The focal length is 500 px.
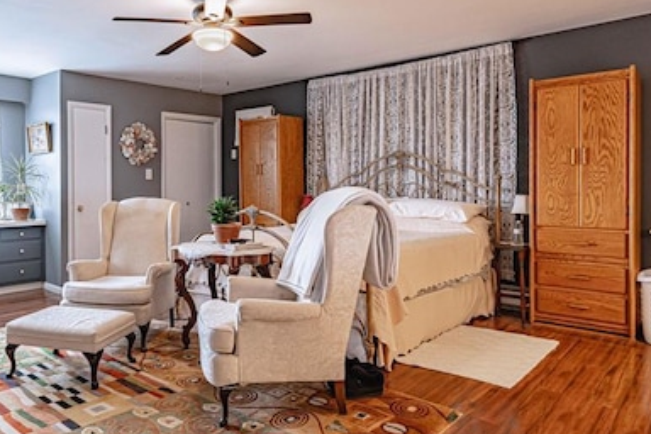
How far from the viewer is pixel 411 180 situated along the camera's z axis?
5.67 metres

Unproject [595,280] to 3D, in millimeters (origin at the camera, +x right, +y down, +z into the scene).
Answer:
(2105, 494, 4450)

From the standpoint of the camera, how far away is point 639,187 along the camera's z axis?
15.0 feet

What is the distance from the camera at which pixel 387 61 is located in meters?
5.75

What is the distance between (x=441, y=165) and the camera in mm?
5469

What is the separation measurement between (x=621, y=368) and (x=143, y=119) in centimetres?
550

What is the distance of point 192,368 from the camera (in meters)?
3.29

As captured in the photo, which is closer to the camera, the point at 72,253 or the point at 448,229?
the point at 448,229

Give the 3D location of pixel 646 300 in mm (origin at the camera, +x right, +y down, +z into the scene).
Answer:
(2373, 620, 4288)

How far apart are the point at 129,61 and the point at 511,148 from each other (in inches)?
158

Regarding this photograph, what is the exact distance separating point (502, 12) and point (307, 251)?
273 centimetres

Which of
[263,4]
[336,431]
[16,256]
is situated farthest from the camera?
[16,256]

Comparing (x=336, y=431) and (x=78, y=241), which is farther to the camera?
(x=78, y=241)

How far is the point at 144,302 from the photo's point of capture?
3.54 m

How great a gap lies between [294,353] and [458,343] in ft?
6.15

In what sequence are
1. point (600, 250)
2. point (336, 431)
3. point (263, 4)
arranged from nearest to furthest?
point (336, 431) < point (263, 4) < point (600, 250)

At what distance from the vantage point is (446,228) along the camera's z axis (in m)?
4.68

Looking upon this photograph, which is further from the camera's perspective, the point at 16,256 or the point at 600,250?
the point at 16,256

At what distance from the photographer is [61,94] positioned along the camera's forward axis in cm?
531

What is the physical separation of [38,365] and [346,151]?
4.10 m

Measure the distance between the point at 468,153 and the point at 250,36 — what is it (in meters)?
2.48

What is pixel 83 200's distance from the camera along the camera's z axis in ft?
18.4

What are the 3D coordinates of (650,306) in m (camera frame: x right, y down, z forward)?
(2.38, 0.65, 4.26)
